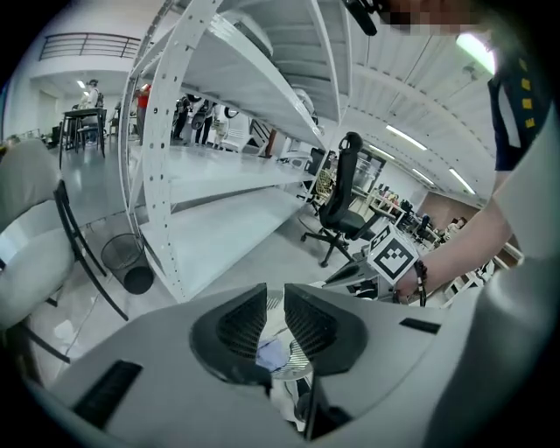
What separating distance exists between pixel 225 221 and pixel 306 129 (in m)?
0.909

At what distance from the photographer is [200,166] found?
40.4 centimetres

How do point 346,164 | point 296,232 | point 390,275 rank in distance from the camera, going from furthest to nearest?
point 296,232 > point 346,164 > point 390,275

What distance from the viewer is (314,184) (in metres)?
2.127

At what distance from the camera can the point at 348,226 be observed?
41.71 inches

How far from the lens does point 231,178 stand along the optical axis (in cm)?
41.0

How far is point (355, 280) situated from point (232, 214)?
40.93 inches

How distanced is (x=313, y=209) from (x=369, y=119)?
152.12 inches

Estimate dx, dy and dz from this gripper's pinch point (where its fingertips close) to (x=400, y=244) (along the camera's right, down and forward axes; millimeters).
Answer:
(187, -16, 57)

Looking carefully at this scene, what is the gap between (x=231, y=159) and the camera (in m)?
0.699

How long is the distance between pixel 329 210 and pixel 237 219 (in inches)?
31.58

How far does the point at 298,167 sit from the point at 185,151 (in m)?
1.297

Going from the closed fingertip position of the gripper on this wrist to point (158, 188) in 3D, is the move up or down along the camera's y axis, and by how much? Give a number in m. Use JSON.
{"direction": "up", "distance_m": 0.120}

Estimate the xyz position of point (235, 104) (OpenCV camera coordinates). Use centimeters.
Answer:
(-29.2, -81.0, 72.3)

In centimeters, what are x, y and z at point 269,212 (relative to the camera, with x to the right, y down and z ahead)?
(-8.3, -9.3, 136.4)

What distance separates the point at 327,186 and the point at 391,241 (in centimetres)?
188.8

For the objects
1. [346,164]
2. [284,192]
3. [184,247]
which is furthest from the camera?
[284,192]

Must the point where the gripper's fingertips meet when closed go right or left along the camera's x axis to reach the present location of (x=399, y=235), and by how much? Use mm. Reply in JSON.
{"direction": "right", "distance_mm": 190}

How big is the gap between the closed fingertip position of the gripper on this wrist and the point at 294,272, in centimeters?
101.2

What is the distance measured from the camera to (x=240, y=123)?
1.332 metres

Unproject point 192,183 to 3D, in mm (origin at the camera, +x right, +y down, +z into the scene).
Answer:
(-209, -93, 288)

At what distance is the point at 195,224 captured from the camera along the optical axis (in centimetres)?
83.7

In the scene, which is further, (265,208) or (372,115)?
(372,115)

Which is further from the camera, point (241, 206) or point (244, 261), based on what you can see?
point (241, 206)

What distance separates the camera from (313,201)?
241.7 cm

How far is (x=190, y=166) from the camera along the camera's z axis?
14.50 inches

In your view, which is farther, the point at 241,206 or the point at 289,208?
the point at 289,208
